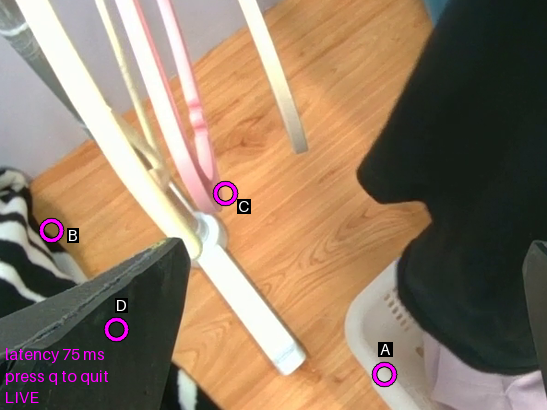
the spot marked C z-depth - 71.7 cm
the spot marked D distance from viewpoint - 11.1 cm
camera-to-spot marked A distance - 48.0 cm
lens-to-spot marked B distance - 76.5 cm
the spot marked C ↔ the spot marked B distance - 22.0 cm
